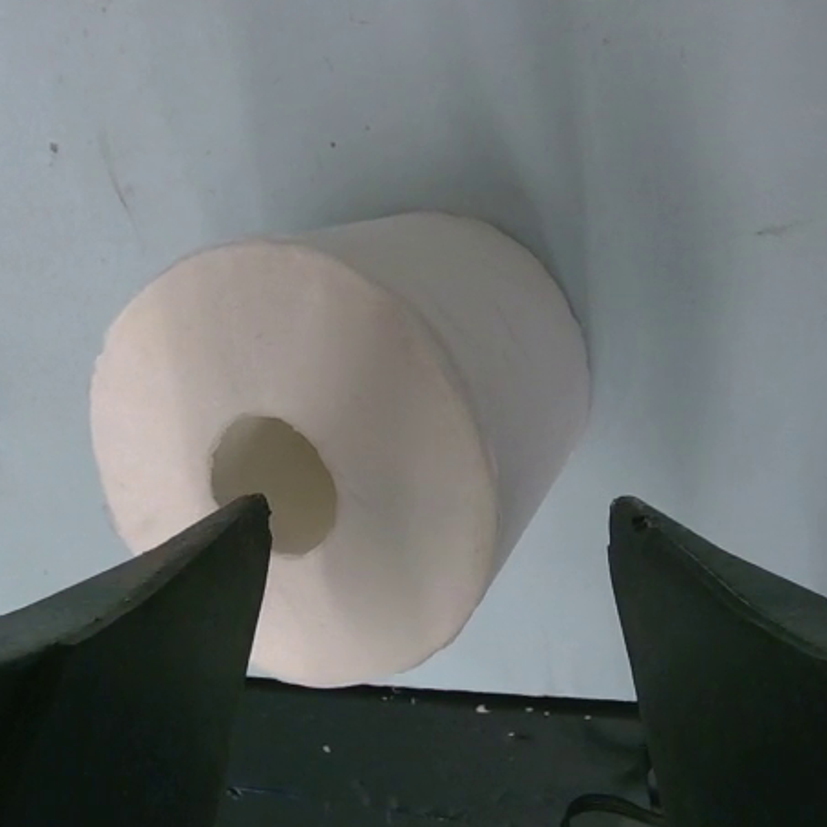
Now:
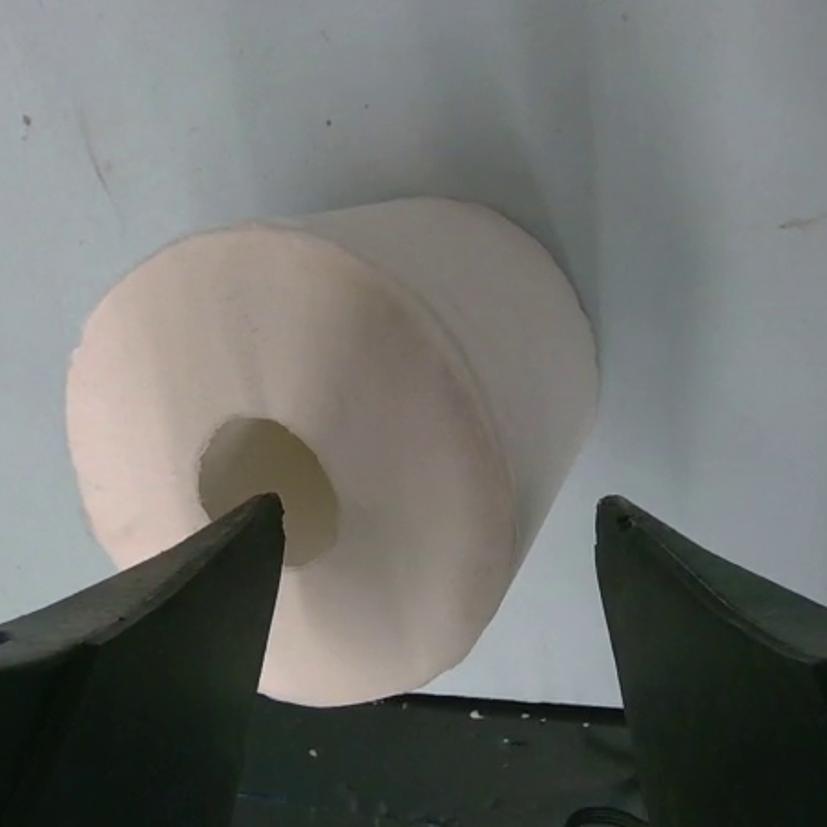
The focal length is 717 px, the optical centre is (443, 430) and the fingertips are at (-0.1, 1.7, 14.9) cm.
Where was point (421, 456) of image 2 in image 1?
[412, 450]
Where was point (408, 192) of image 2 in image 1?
[404, 208]
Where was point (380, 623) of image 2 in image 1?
[378, 604]
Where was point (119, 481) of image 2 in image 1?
[140, 477]
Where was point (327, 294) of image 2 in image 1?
[326, 302]
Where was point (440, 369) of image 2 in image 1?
[433, 372]
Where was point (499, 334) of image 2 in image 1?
[488, 339]
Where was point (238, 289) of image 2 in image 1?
[245, 298]
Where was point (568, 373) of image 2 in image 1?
[558, 374]
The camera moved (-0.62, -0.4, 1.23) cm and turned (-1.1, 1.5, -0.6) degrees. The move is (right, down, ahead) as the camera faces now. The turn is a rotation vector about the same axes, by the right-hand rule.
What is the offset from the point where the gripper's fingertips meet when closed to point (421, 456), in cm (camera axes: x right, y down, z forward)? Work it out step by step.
In image 1: (412, 450)
Lens distortion: small
Corrected for the turn = (412, 450) rotated by (1.1, -1.5, 0.6) degrees = (393, 436)
Shift in x = 393 - 421 = -28 px
Pixels from centre = 393 - 443 = -50 px
Depth = (focal length × move right - pixels from centre × move ahead) / shift = (717 × (-0.62) - (-50) × 1.23) / (-28) = (-444.54 - (-61.5)) / (-28) = -383.04 / (-28) = 13.7 cm
Right of the camera = (x - centre x) × depth / focal length = (421 - 443) × 13.7 / 717 = -0.4 cm
Down from the camera = (y - centre y) × depth / focal length = (456 - 430) × 13.7 / 717 = 0.5 cm
Offset = (right, down, depth) - fingertips = (-0.4, 0.5, 13.7) - (-0.1, 1.7, 14.9) = (-0.3, -1.2, -1.2) cm
If I closed now, would that point be between the fingertips? maybe
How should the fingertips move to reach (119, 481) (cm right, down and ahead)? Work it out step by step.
In image 1: (140, 477)
Lens distortion: small, but the parallax is too slight for a reliable depth
Estimated depth ≈ 16.7 cm
Right of the camera = (x - centre x) × depth / focal length = (119 - 443) × 16.7 / 717 = -7.5 cm
Down from the camera = (y - centre y) × depth / focal length = (481 - 430) × 16.7 / 717 = 1.2 cm
Offset = (right, down, depth) - fingertips = (-7.5, 1.2, 16.7) - (-0.1, 1.7, 14.9) = (-7.4, -0.5, 1.8) cm
If I closed now, would that point be between the fingertips? no
